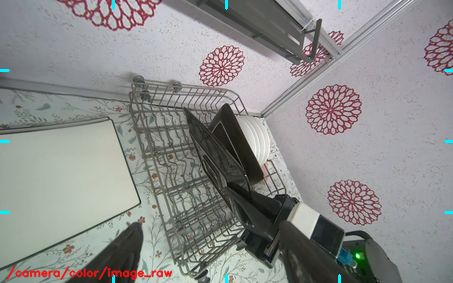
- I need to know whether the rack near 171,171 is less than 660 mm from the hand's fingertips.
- Yes
